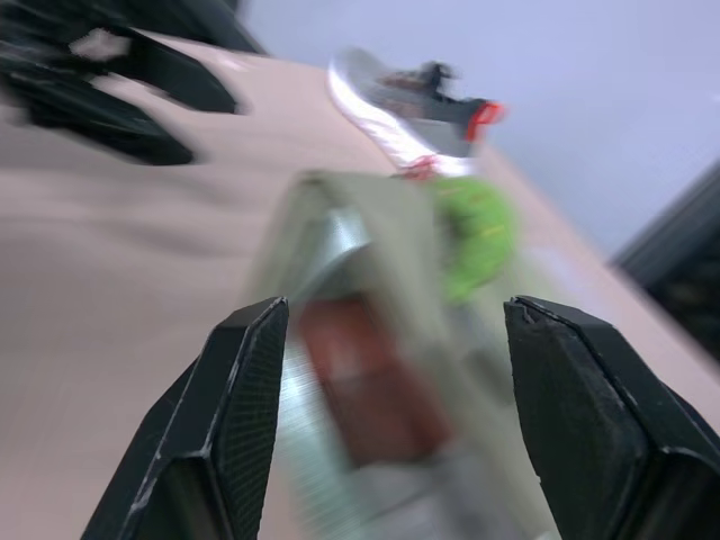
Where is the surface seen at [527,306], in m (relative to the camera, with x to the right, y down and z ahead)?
(0.036, 0.007, 0.092)

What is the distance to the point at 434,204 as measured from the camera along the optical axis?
0.216 metres

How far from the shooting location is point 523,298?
0.095 meters

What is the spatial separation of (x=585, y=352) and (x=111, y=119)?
217 mm

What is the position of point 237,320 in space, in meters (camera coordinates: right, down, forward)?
(-0.021, 0.009, 0.082)

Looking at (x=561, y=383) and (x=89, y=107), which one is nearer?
(x=561, y=383)

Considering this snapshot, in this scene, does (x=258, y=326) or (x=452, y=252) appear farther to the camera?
(x=452, y=252)

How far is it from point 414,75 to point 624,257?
519 millimetres

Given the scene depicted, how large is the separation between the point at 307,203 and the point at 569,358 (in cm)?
15.2

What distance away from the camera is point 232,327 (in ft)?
0.256

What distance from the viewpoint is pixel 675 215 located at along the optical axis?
73.3cm

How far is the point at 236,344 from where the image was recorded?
73mm

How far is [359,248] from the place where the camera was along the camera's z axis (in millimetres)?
183

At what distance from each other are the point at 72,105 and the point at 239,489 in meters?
0.202

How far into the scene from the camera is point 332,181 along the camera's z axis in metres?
0.193

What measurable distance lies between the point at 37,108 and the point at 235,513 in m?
0.216

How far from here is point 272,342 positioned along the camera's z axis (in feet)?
0.287

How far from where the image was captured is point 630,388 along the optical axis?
0.205 feet

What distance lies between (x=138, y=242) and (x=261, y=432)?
0.269 metres

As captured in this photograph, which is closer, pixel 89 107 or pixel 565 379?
pixel 565 379

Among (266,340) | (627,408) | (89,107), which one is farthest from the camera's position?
(89,107)

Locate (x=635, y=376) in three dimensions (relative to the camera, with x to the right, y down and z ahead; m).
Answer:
(0.041, 0.016, 0.065)

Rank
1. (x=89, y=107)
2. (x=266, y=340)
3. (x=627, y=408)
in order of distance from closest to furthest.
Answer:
(x=627, y=408), (x=266, y=340), (x=89, y=107)
